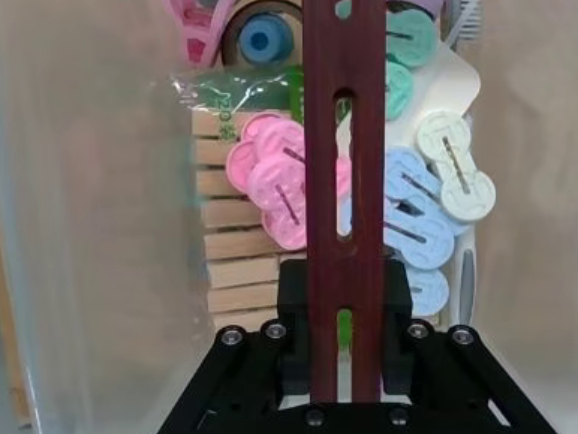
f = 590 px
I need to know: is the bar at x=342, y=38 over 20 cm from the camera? no
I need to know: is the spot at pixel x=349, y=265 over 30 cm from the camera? no
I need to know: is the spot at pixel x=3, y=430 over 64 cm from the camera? yes
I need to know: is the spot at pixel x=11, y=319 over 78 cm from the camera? no
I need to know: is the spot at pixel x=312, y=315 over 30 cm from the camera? no
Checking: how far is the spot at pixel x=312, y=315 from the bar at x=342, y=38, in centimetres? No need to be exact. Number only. 7
